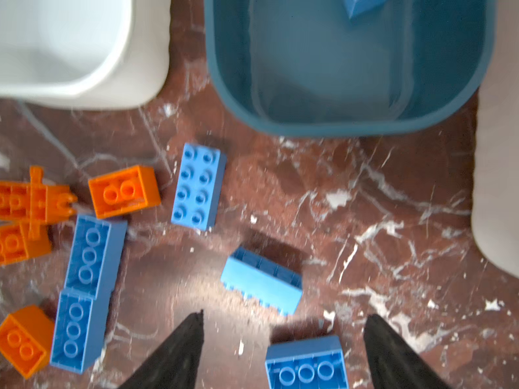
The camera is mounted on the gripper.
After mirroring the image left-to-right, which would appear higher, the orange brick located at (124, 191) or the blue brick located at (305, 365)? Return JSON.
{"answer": "the orange brick"}

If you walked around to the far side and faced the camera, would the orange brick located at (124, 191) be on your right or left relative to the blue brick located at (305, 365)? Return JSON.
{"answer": "right"}

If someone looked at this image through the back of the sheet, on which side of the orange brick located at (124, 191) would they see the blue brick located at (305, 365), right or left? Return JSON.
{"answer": "left"}

